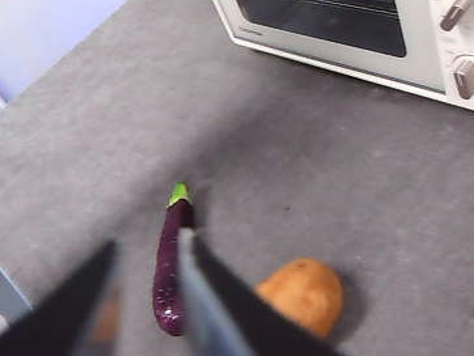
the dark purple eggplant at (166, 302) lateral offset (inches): right: 0.4
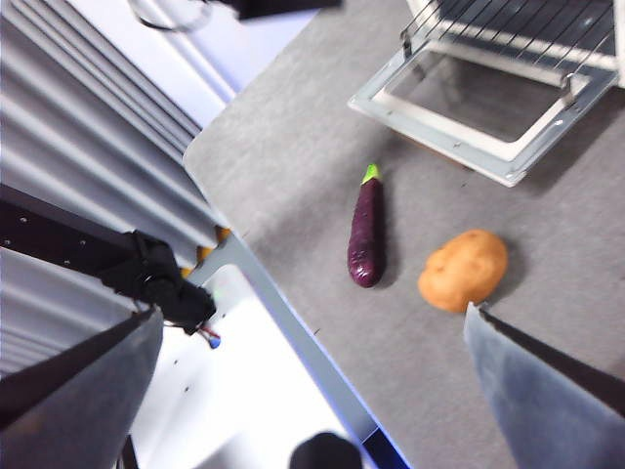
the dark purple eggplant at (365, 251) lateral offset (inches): right: 2.1
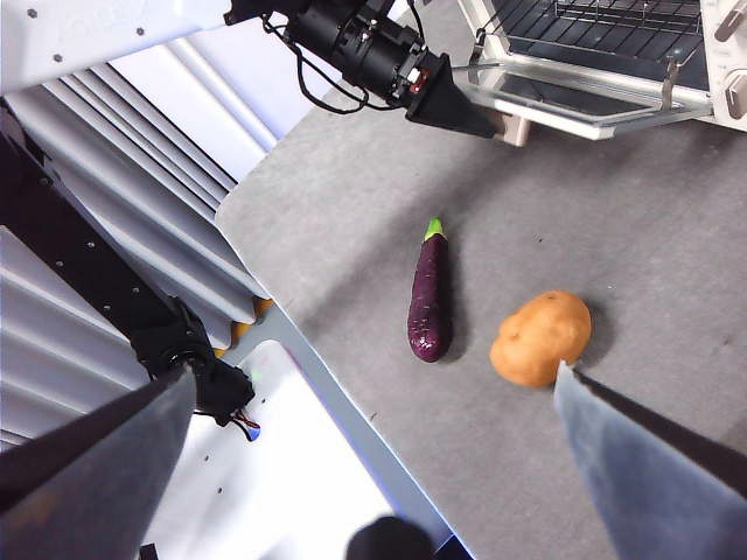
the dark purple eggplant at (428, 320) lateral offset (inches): right: 1.8
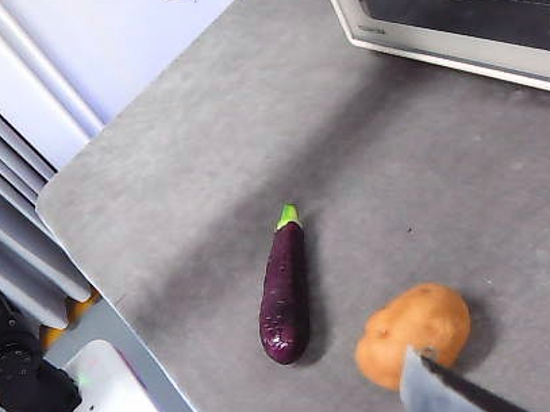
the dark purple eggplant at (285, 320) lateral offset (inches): right: 2.9
